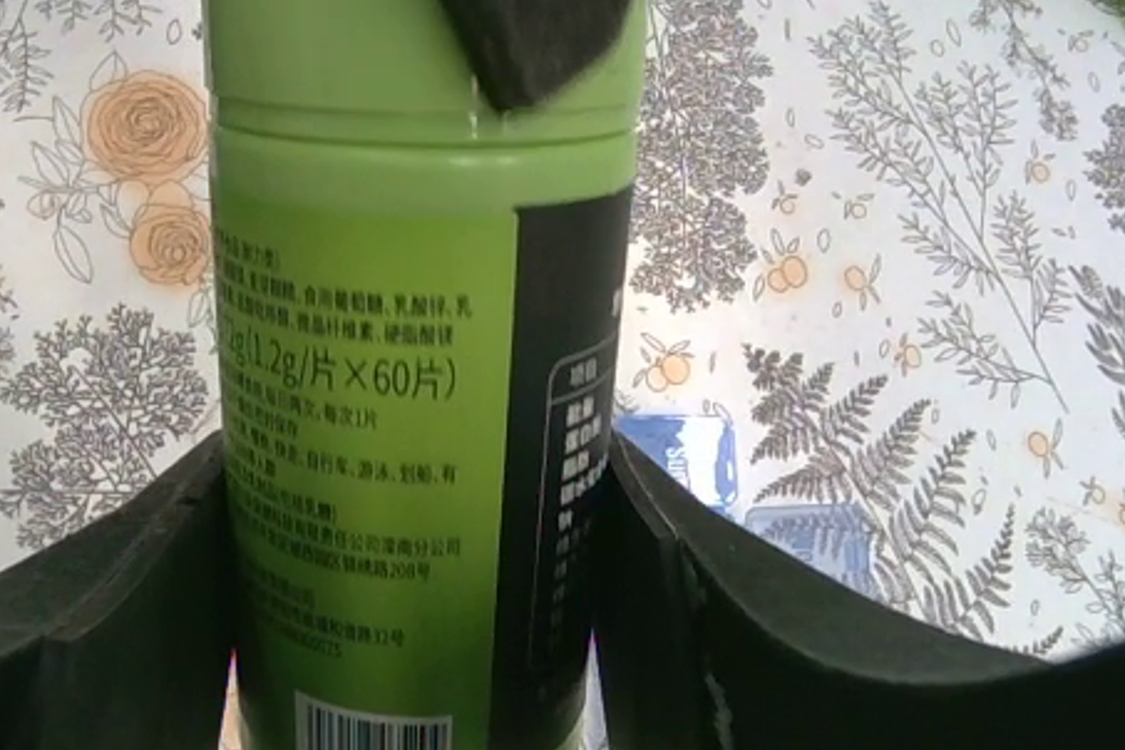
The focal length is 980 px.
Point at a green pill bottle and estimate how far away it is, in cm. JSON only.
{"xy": [418, 247], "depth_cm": 9.4}
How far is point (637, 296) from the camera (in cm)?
33.3
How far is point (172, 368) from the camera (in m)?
0.30
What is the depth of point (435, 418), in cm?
10.0
